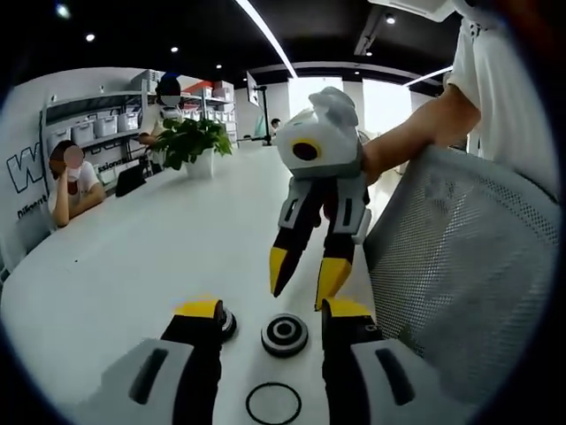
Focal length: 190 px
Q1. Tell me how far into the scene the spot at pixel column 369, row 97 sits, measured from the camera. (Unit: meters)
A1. Approximately 4.290 m.

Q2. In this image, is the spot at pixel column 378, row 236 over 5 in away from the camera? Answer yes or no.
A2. Yes.

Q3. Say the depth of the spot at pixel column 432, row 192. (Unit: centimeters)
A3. Approximately 17.7 cm.

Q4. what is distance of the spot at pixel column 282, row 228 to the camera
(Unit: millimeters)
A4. Approximately 197 mm.

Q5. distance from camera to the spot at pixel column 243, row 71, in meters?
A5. Approximately 3.891 m.

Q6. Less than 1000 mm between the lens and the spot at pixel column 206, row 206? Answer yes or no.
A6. Yes.

